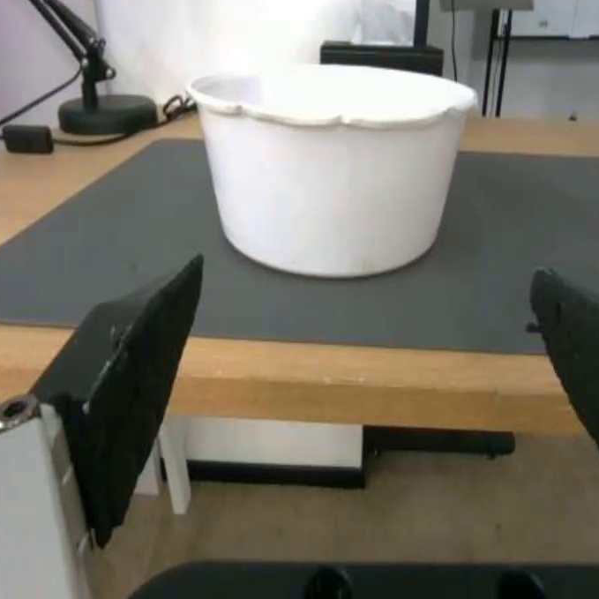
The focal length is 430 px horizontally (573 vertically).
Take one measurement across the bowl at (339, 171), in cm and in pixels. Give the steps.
Physical span: about 18.8 cm
Opposite edges: (209, 165), (452, 177)
Span in pixels = sqrt((452 - 209)^2 + (177 - 165)^2) = 243 px
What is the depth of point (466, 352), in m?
0.274
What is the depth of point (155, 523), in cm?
107.8
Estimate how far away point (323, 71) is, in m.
0.457
